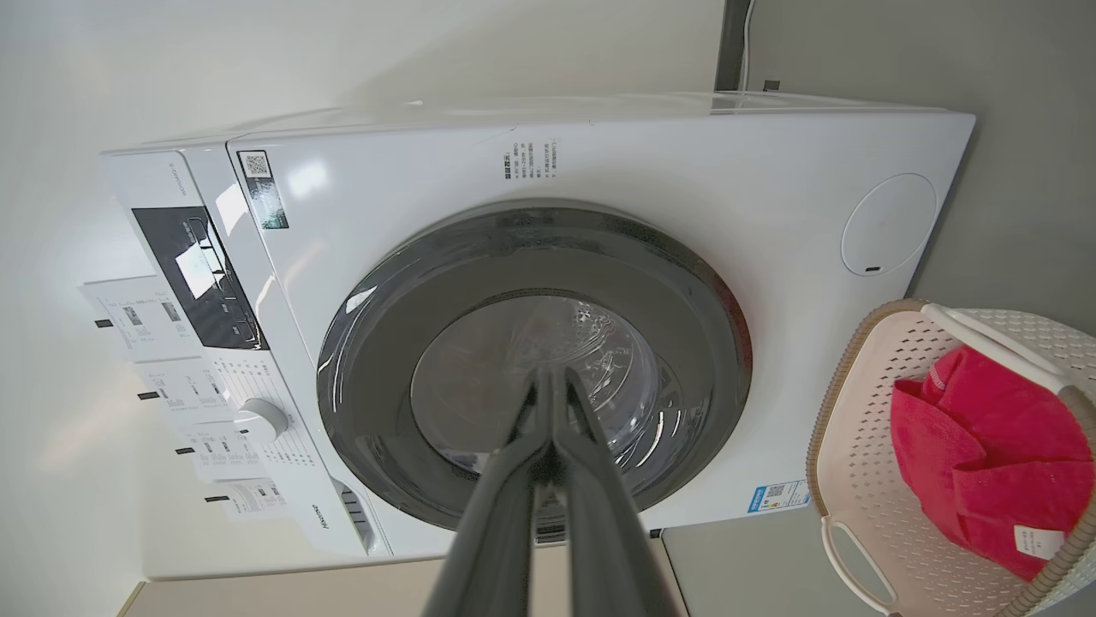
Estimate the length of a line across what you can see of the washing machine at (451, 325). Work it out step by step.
Actual span ≈ 78.9 cm
Edge pixels: (204, 348), (908, 284)
Span in the image = √((908 - 204)² + (348 - 284)²) = 707 px
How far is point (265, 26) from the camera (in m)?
0.601
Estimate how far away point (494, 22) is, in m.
0.631
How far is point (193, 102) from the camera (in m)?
0.636
